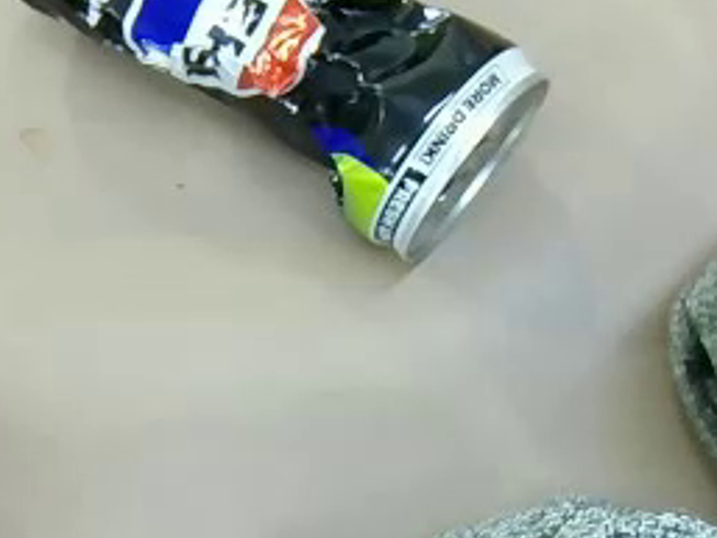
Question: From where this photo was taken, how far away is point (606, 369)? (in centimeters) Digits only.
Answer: 25.0

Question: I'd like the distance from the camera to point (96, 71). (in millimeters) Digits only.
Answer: 275

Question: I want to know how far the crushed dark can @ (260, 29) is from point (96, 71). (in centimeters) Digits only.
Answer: 6.9

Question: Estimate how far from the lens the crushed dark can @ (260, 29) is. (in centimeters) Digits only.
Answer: 22.9

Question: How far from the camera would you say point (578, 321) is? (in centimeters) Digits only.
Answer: 25.4

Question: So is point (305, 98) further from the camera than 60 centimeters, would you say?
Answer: No

